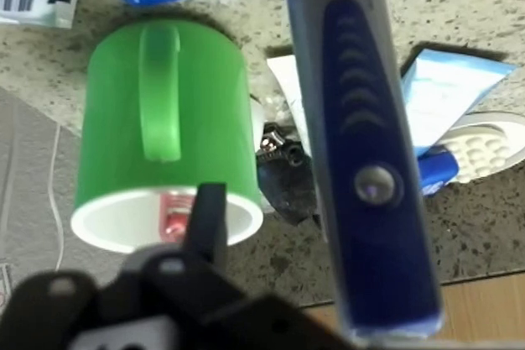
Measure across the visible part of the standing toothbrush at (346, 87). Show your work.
Actual size ≈ 2.2 cm
Edges: (302, 95), (399, 78)
Apparent size = √((399 − 302)² + (95 − 78)²) = 98 px
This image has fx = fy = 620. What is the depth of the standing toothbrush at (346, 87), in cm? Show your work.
Distance from the camera = focal length × actual size ÷ apparent size = 620 × 2.2 ÷ 98 = 13.9 cm
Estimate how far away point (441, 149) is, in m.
0.375
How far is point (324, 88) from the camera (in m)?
0.138
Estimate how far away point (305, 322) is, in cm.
9.2
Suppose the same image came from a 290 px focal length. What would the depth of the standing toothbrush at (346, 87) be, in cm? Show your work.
Distance from the camera = focal length × actual size ÷ apparent size = 290 × 2.2 ÷ 98 = 6.5 cm
